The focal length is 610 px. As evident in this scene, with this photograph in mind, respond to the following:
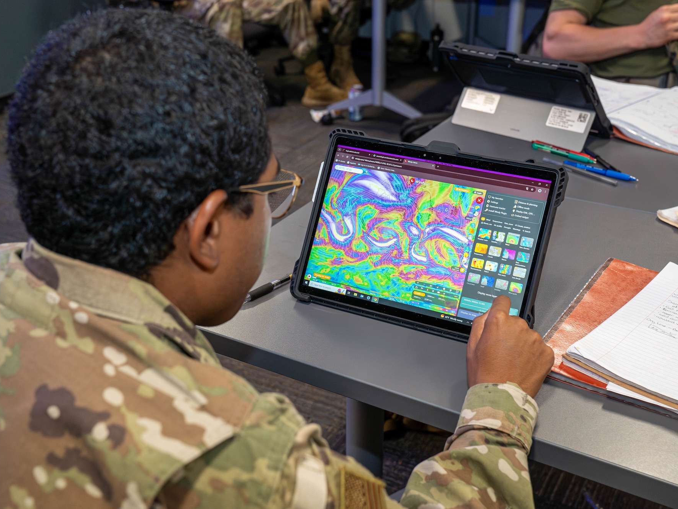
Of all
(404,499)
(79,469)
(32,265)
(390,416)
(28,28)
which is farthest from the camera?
(28,28)

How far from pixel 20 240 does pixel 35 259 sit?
2096mm

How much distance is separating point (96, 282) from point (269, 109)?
3.38m

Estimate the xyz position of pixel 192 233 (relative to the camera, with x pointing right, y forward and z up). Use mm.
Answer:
(-132, 557, 19)

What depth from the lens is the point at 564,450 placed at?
652mm

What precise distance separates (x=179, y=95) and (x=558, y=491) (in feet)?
4.12

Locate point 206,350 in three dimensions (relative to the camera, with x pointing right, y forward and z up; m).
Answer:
(-0.12, 0.58, -0.09)

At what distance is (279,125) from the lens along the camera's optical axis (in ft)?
11.4

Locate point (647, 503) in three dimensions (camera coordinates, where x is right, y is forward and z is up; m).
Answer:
(0.68, 1.33, -0.55)

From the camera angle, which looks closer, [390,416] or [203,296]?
[203,296]

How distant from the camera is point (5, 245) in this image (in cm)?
66

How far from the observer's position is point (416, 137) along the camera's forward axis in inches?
73.7

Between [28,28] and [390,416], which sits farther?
[28,28]

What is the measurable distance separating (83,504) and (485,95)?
127cm

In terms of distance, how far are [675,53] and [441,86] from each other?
2404mm

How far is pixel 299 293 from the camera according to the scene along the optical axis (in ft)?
2.97

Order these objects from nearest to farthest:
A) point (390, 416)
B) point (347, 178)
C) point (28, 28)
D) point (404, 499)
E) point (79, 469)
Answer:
point (79, 469) < point (404, 499) < point (347, 178) < point (390, 416) < point (28, 28)

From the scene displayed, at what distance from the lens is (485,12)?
171 inches

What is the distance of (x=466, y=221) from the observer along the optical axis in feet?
2.76

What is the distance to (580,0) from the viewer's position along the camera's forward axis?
1.81m

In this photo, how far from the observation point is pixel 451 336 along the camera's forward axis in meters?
0.82

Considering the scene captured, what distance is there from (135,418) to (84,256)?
6.6 inches

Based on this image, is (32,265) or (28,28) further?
(28,28)
